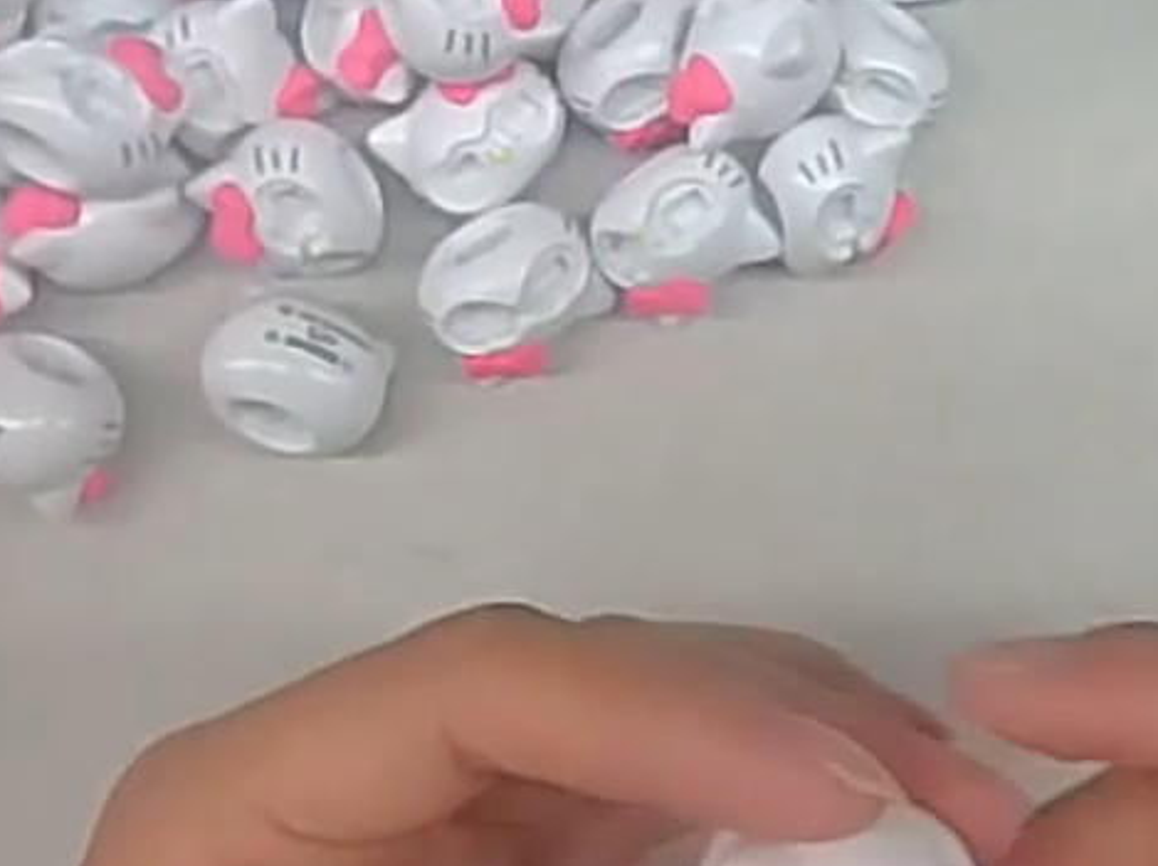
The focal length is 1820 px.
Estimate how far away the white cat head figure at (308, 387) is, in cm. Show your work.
Opposite edges: (200, 377), (392, 377)
Actual size ≈ 2.8 cm
Size in the image = 392 - 200 = 192 px
Depth = focal length · actual size / size in the image = 1820 · 2.8 / 192 = 26.5 cm
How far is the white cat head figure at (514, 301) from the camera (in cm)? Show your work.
Opposite edges: (439, 343), (583, 232)
Actual size ≈ 2.7 cm
Size in the image = √((583 - 439)² + (343 - 232)²) = 182 px
Depth = focal length · actual size / size in the image = 1820 · 2.7 / 182 = 27.0 cm
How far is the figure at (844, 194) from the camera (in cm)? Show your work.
Opposite edges: (835, 113), (835, 274)
Actual size ≈ 2.4 cm
Size in the image = 274 - 113 = 161 px
Depth = focal length · actual size / size in the image = 1820 · 2.4 / 161 = 27.1 cm
